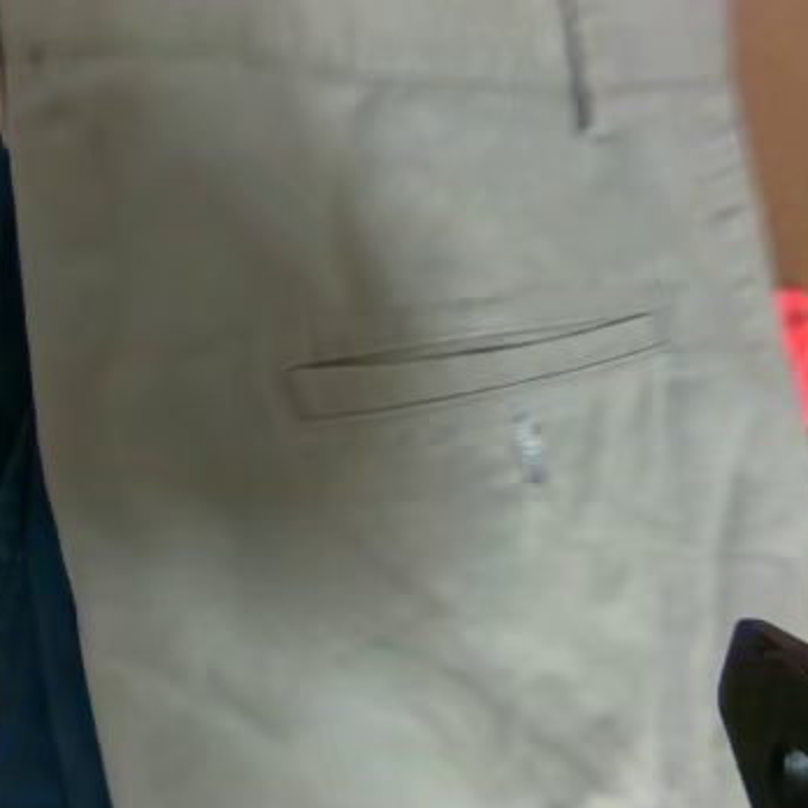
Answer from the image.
TCP to the navy garment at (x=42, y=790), side/vertical/depth components?
Left by 2.2 inches, down by 1.9 inches, forward by 0.9 inches.
